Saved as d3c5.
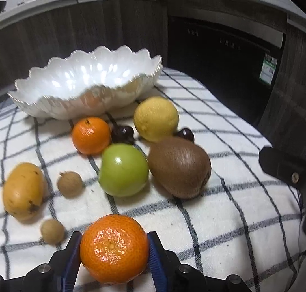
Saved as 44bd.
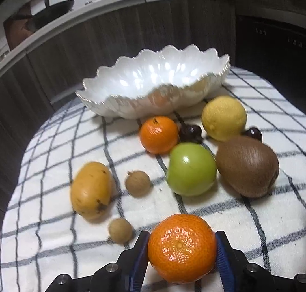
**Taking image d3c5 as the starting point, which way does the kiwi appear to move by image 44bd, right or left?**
right

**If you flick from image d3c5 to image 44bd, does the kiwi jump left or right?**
right

